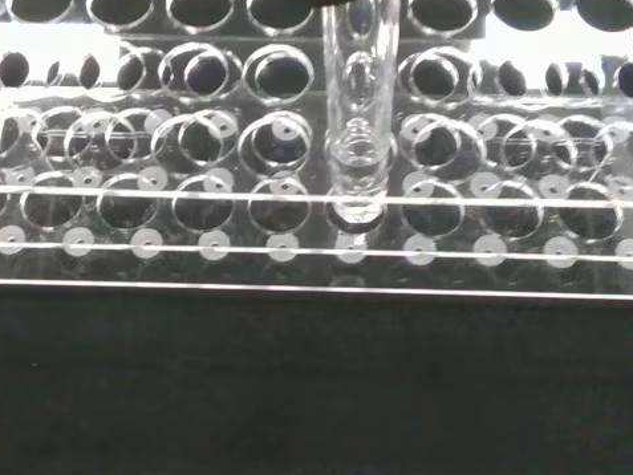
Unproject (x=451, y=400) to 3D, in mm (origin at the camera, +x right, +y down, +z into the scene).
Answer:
(45, 54, 267)

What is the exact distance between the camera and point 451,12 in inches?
10.15

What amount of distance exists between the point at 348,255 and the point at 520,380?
0.234 ft

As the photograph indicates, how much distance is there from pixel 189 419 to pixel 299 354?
4.2cm

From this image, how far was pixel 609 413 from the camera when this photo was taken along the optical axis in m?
0.266

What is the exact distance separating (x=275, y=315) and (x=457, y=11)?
115mm

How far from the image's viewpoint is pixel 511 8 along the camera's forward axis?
260mm

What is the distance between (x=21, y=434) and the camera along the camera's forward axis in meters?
0.261

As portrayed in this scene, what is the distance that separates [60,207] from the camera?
0.283m

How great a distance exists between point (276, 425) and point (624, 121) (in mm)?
155

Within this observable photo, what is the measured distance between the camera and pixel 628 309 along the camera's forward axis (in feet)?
0.923

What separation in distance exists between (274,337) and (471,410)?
7.0 cm

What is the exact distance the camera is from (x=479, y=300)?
282 millimetres

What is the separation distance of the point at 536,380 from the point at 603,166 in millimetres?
77

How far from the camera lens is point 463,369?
0.891 feet

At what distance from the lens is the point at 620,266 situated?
0.285m

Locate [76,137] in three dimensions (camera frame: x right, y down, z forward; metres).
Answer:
(-0.083, -0.035, 0.281)

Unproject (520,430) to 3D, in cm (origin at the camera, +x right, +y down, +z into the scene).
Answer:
(6.6, 6.3, 26.3)
